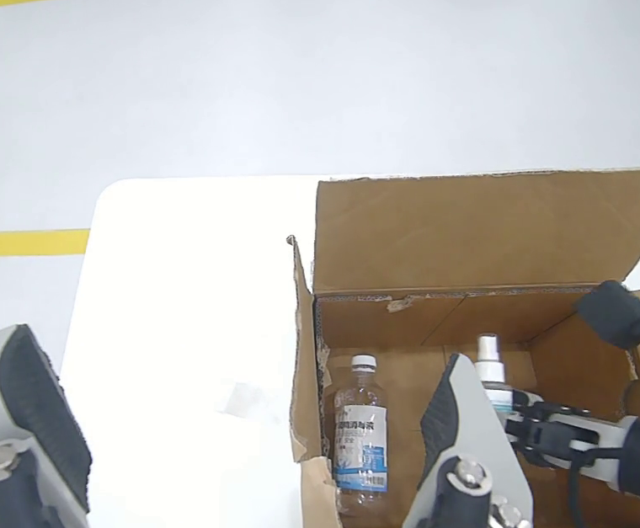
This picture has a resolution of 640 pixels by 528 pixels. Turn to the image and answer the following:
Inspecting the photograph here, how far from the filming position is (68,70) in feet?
5.466

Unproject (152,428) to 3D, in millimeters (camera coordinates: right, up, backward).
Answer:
(-214, -209, -467)

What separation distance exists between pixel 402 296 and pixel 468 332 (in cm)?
14.5

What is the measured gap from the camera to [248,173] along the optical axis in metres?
1.461

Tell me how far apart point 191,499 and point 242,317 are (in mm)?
249

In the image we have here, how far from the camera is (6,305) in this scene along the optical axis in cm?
114.8

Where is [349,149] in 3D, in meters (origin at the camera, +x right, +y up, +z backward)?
(0.096, 0.396, -1.538)

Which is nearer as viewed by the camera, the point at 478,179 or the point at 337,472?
the point at 478,179

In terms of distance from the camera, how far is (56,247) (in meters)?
1.264

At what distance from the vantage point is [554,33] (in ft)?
6.279

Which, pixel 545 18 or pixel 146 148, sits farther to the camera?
pixel 545 18

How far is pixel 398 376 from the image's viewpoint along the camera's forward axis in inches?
20.87

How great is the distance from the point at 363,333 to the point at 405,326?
48mm

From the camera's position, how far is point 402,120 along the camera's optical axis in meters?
1.618

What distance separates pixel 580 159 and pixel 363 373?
4.815 feet

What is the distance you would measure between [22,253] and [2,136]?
0.583 m

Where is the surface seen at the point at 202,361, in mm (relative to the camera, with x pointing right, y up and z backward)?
(-157, -130, -518)

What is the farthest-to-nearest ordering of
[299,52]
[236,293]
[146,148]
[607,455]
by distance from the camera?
[299,52] > [146,148] > [236,293] > [607,455]

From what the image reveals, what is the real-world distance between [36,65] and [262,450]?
1997mm

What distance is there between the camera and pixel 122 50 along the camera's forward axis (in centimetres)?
173.1

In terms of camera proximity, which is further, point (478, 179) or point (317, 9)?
point (317, 9)

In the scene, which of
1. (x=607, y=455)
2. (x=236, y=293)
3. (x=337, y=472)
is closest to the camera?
(x=607, y=455)

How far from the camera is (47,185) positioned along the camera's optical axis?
1382mm
